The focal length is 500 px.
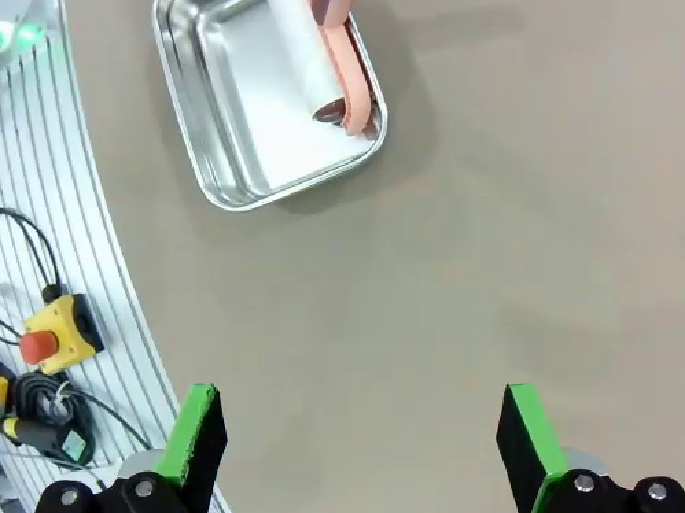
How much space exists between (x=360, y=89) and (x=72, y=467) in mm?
633

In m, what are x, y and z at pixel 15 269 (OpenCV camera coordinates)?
(-0.464, 0.015, 0.601)

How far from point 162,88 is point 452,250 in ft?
0.852

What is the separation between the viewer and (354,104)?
284 millimetres

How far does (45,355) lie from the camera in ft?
1.634

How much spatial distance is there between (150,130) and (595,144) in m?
0.336

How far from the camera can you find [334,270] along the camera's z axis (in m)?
0.352

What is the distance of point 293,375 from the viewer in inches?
14.36

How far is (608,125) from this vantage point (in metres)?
0.302

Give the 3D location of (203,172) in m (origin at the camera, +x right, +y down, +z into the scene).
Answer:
(-0.089, -0.054, 0.310)

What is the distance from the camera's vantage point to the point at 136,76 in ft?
1.231

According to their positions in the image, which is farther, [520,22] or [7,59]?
[7,59]

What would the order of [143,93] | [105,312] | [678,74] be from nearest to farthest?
1. [678,74]
2. [143,93]
3. [105,312]

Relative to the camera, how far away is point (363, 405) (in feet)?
1.166

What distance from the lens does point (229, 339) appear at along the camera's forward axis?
373mm

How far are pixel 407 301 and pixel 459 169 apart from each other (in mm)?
98

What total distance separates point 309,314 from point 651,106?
291 mm

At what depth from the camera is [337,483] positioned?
1.199ft

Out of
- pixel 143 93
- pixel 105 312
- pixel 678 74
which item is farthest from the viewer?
pixel 105 312

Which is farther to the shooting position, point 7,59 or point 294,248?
point 7,59

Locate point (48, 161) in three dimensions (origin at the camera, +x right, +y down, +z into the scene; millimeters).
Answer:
(-389, -127, 573)

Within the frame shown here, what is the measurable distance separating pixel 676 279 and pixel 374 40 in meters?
0.276

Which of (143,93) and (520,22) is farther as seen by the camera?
(143,93)
